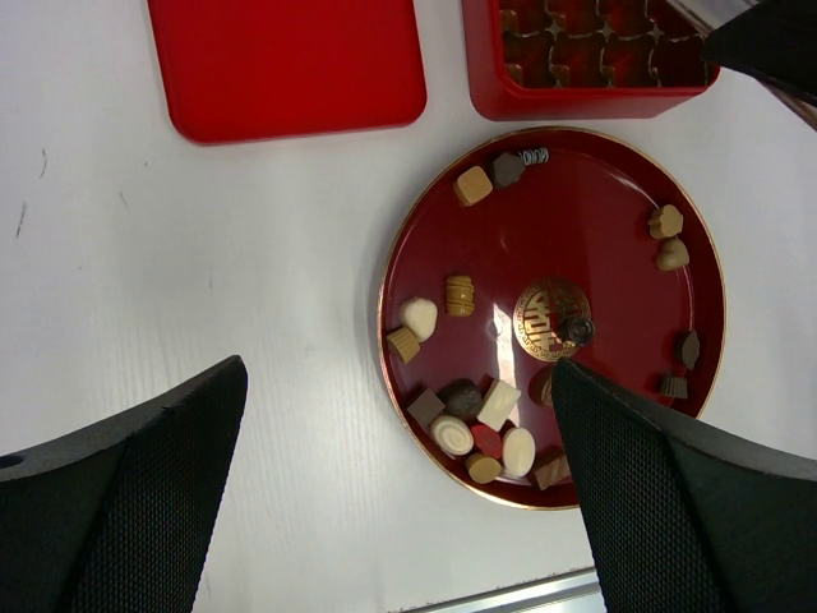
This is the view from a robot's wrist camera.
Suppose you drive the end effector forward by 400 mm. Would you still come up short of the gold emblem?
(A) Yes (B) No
B
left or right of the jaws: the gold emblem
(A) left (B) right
B
